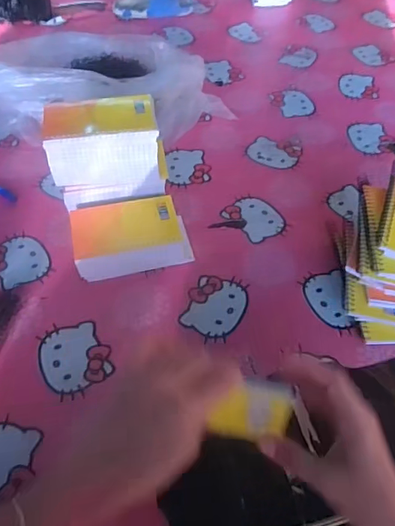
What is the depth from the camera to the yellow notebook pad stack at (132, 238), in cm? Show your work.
Edge pixels: (72, 251), (186, 231)
Real size across the line of sight ≈ 14.6 cm
Size in pixels = √((186 − 72)² + (251 − 231)²) = 116 px
Focal length ≈ 470 px
Depth = focal length × real size ÷ size in pixels = 470 × 14.6 ÷ 116 = 59.2 cm
